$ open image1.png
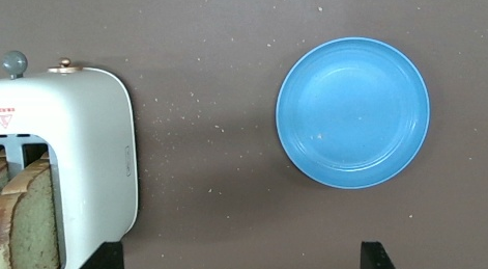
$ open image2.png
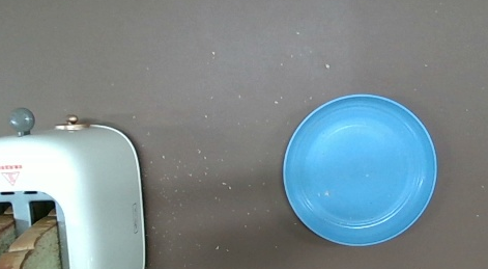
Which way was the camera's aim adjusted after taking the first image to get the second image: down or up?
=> up
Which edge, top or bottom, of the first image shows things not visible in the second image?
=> bottom
